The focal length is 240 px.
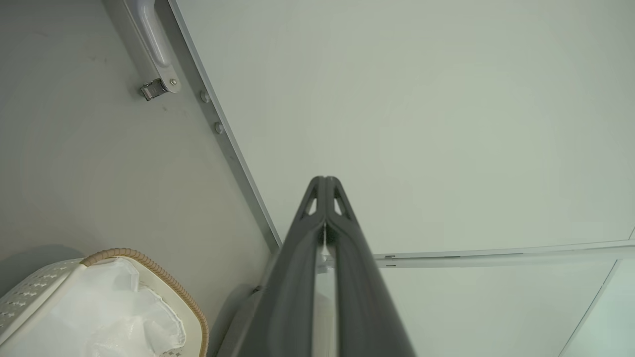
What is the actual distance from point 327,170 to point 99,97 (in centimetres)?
50.6

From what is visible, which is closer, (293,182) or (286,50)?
(286,50)

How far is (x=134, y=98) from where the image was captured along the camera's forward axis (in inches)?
18.79

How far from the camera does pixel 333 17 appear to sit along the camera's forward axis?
1.542ft

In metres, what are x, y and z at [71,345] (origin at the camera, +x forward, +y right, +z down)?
(0.308, -0.338, 0.240)

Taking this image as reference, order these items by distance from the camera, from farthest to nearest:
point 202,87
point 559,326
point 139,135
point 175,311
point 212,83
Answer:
point 559,326, point 202,87, point 212,83, point 139,135, point 175,311

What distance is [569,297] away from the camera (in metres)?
0.774

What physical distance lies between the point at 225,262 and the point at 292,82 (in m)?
0.523

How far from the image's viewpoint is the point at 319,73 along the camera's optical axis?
0.534 metres

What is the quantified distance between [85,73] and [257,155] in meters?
0.388

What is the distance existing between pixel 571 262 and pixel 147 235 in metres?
1.127

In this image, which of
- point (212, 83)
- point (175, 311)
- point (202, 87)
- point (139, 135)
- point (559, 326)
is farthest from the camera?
point (559, 326)

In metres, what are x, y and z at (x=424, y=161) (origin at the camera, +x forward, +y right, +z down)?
(0.615, 0.273, -0.025)

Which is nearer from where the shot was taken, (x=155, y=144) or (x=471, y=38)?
(x=471, y=38)

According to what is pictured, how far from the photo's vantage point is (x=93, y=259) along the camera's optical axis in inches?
10.57

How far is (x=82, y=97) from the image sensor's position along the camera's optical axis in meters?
0.385

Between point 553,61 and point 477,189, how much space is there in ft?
1.055

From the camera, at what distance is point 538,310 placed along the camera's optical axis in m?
0.841

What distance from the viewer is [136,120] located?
0.478m

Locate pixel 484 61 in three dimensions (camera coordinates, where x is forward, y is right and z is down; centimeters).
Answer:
(46.4, 32.7, -21.4)

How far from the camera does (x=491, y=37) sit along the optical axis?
439mm

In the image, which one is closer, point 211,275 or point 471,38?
point 471,38

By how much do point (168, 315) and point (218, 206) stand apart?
31.8 cm
